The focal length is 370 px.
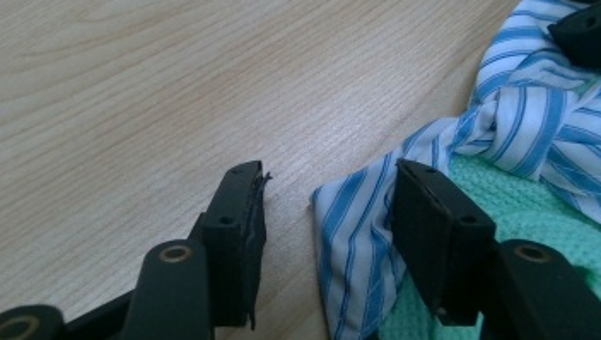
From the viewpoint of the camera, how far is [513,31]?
0.126 m

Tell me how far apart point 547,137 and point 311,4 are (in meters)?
0.087

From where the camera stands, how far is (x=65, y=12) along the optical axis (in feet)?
0.405

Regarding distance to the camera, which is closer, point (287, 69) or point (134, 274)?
point (134, 274)

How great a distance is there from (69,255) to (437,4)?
0.489 ft

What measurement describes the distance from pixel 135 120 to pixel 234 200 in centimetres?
5.8

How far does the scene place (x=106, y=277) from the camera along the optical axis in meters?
0.100

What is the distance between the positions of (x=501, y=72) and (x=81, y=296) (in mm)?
142

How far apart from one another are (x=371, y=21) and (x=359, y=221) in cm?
7.9

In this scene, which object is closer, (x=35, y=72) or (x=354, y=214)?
(x=354, y=214)

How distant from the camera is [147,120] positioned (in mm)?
115

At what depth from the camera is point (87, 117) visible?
0.372 feet

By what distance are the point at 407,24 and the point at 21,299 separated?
0.149m

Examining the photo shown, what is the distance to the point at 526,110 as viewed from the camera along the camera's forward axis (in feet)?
0.346

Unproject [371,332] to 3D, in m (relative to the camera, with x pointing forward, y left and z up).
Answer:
(0.099, -0.019, -0.043)

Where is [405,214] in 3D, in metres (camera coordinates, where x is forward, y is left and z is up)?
(0.086, -0.024, -0.010)

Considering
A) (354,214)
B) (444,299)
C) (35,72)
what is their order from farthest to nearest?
1. (35,72)
2. (354,214)
3. (444,299)

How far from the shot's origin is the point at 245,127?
0.117 meters

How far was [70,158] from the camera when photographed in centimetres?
10.9

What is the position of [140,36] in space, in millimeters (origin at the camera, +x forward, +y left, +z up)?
(123, 54, 45)

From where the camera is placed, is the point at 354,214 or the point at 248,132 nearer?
the point at 354,214

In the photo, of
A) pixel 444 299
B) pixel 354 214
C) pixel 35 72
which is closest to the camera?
pixel 444 299

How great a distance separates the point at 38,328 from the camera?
0.052 meters
